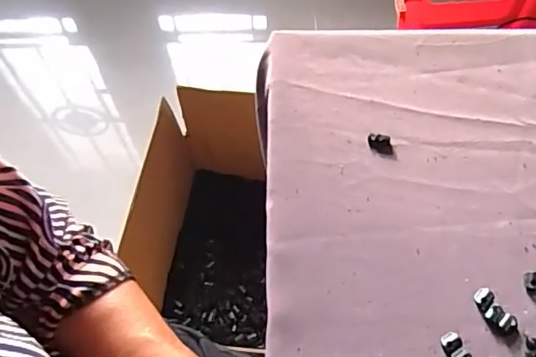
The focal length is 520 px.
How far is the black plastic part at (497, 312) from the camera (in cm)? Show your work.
Edges: (475, 292), (513, 333)
Physical span: about 4.4 cm
Apparent span = sqrt((513 - 475)^2 + (333 - 292)^2) = 56 px
Depth = focal length * physical span / apparent span = 520 * 4.4 / 56 = 40.9 cm
